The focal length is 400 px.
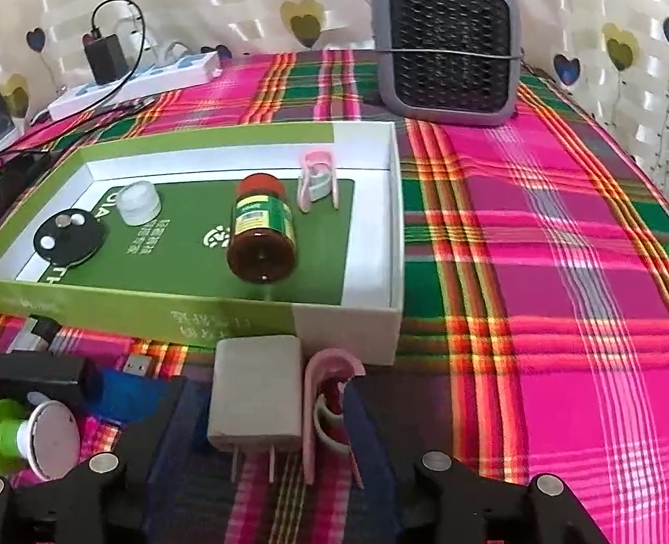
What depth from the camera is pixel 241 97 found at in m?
0.381

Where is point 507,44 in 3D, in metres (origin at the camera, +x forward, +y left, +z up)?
(0.242, -0.137, 0.168)

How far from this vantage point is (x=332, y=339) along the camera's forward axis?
5.77 inches

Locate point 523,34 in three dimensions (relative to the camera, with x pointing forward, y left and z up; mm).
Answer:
(437, -280, 326)

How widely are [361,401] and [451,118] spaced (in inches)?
10.44

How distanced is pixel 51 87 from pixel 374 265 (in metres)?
0.646

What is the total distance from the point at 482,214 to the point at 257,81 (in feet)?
1.048

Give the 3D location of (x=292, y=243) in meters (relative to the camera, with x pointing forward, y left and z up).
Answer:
(0.175, 0.018, 0.013)

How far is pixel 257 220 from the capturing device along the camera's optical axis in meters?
0.171

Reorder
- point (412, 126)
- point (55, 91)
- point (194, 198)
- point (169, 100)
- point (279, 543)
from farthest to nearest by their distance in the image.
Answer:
point (55, 91), point (169, 100), point (412, 126), point (194, 198), point (279, 543)

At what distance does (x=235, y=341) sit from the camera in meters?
0.143

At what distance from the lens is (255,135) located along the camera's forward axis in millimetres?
243

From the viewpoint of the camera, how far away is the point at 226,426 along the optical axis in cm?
12.1

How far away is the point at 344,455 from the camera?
0.131 meters

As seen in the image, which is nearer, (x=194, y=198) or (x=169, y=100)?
(x=194, y=198)

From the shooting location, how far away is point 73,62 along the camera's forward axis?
0.485 metres

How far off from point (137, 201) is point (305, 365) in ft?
0.488

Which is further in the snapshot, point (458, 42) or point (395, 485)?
point (458, 42)

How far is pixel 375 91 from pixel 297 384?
313 mm

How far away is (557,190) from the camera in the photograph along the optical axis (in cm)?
23.9

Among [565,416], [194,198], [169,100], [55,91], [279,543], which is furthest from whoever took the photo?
[55,91]

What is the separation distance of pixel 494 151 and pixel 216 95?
29.4cm

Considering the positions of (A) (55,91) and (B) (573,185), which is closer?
(B) (573,185)
